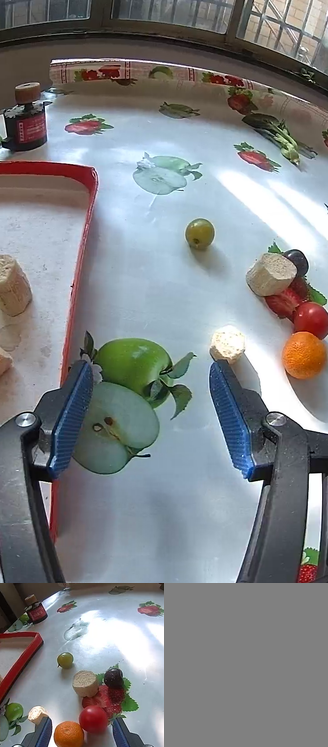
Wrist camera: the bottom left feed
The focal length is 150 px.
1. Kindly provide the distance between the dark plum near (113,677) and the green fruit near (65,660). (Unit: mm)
Approximately 92 millimetres.
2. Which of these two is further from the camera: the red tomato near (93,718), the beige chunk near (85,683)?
The beige chunk.
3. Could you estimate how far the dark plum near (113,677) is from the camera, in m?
Approximately 0.182 metres.
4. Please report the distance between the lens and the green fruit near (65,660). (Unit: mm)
Approximately 237 millimetres.
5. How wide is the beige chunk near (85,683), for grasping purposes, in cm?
Approximately 3.4 centimetres.
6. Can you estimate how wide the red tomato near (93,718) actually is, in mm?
Approximately 33 millimetres.
